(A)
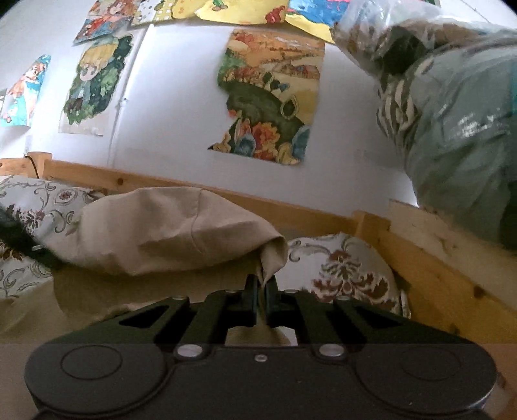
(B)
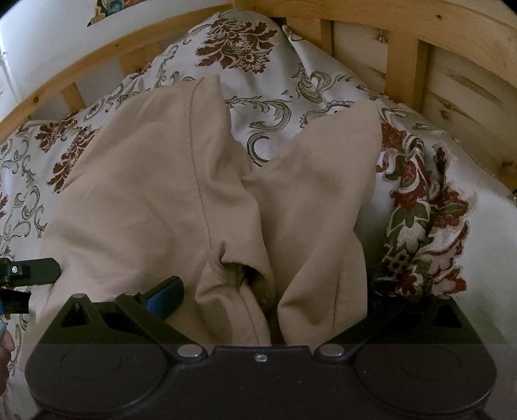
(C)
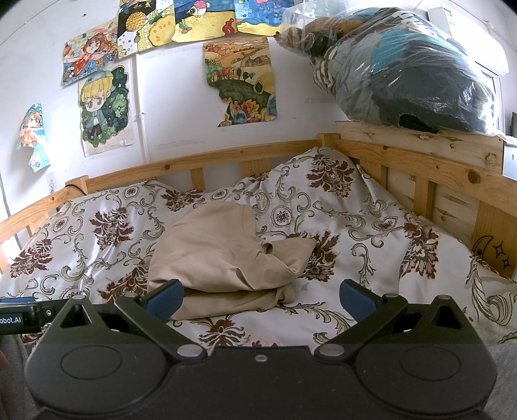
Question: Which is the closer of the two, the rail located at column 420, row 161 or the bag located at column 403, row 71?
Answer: bag

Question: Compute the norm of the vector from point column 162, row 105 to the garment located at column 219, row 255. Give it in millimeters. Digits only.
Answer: 745

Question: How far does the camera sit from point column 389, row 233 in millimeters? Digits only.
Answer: 401

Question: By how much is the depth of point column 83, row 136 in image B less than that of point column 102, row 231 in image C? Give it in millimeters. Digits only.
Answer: 245

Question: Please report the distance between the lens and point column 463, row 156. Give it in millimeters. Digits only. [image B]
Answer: 108

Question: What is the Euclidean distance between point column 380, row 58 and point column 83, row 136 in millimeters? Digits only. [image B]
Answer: 539

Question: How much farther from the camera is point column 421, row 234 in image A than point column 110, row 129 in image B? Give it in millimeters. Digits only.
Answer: 170

